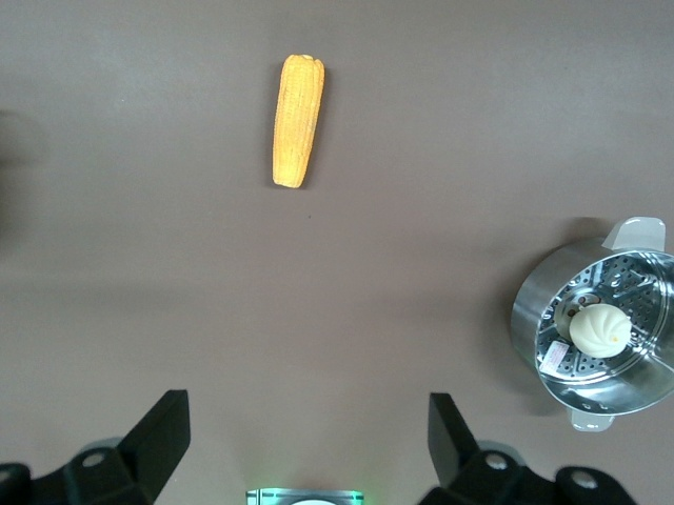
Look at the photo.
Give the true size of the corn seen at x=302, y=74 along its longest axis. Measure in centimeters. 15.3 centimeters.
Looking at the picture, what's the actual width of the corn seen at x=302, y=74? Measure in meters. 0.047 meters.
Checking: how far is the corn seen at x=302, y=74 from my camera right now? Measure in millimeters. 465 millimeters.
